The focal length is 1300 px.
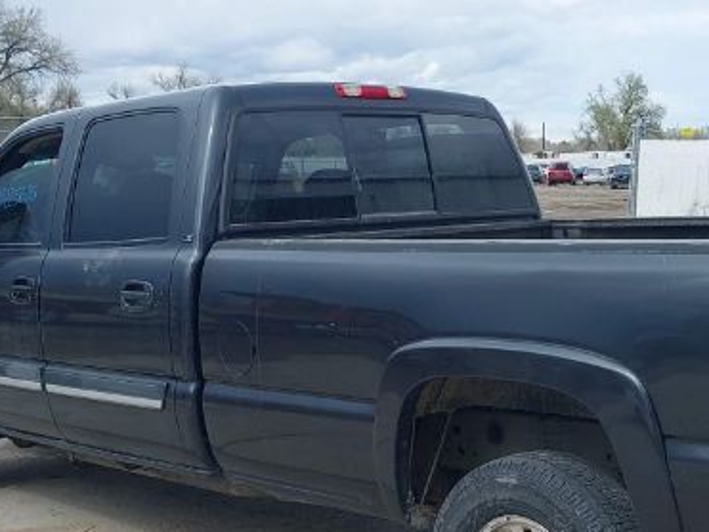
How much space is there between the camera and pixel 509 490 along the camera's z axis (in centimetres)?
382

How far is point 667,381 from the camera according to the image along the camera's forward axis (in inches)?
134

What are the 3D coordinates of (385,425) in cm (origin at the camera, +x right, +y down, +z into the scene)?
(10, 52, 424)

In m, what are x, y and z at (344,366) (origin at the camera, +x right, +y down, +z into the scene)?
(-0.03, 0.34, 4.37)

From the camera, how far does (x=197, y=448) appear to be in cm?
506

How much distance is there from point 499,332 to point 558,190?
57733 mm

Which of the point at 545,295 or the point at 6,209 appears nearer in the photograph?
the point at 545,295

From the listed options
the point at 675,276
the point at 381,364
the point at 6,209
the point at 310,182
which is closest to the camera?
the point at 675,276

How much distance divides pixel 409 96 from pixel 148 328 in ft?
5.26

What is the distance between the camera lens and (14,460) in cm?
781

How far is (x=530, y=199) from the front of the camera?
6325 mm

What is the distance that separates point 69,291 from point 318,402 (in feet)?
5.17

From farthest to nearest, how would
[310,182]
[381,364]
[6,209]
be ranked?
[6,209], [310,182], [381,364]

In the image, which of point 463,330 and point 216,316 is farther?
point 216,316

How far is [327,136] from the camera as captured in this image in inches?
215

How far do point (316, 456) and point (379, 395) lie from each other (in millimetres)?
451

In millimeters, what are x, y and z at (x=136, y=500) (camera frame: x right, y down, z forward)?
(-1116, 1208, 6795)

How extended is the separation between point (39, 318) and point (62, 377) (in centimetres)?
30

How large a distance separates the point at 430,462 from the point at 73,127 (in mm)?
2495

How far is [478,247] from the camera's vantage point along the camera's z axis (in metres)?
4.00

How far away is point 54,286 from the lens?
18.8 feet

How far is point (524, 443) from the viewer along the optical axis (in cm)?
417

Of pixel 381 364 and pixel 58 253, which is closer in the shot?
pixel 381 364
